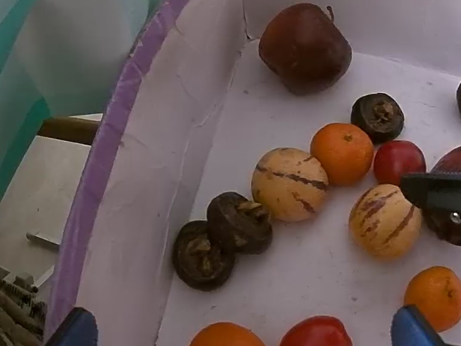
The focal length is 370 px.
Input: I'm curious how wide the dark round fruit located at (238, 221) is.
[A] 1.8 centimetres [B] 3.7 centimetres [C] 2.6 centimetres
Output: B
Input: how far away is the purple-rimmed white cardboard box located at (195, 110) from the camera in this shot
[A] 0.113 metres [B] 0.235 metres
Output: B
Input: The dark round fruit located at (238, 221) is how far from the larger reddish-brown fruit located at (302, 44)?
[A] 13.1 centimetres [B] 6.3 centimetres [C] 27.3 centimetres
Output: A
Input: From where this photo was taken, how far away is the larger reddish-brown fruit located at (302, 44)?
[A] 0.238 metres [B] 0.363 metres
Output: A
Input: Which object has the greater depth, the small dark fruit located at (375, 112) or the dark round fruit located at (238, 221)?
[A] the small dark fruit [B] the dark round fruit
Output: A
